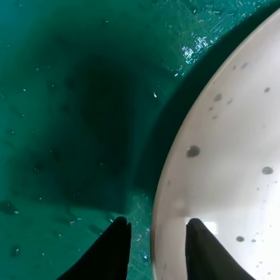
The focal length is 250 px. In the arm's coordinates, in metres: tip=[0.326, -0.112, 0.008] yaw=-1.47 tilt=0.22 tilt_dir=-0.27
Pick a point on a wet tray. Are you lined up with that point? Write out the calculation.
Wet tray: at (2, 116)
Spot straight below the gripper: (154, 218)
Offset right in the image: about -0.056 m
Offset up in the image: about 0.041 m
Image right, in the arm's axes = (cos(yaw), sin(yaw)) = (cos(-1.47), sin(-1.47)) = (0.101, -0.995)
Image up, in the arm's axes = (-sin(yaw), cos(yaw)) = (0.995, 0.101)
Move = offset right * image right + offset up * image up = -0.056 * (0.101, -0.995) + 0.041 * (0.995, 0.101) = (0.035, 0.060) m
New position = tip + move = (0.326, -0.112) + (0.035, 0.060) = (0.361, -0.052) m
Length of the move = sqrt(0.035^2 + 0.060^2) = 0.069 m
Lined up (within 0.02 m)? 0.069 >= 0.02, so no
